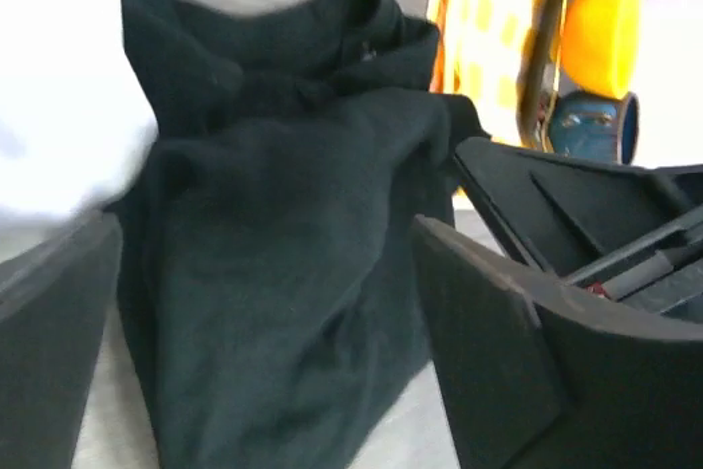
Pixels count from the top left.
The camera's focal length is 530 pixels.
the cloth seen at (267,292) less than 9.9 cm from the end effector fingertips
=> Yes
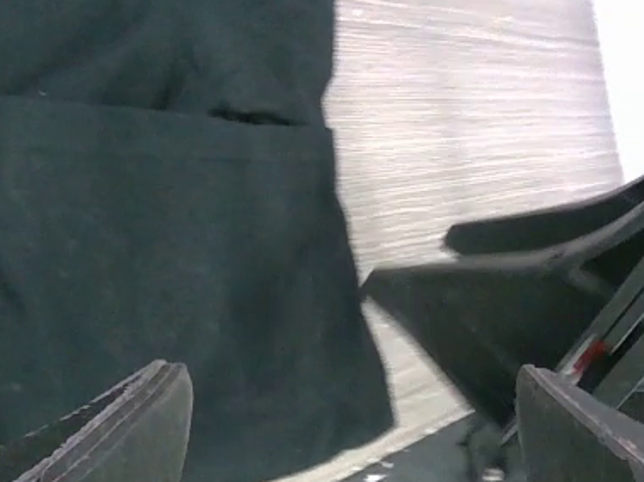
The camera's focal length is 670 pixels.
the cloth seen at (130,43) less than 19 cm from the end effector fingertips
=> No
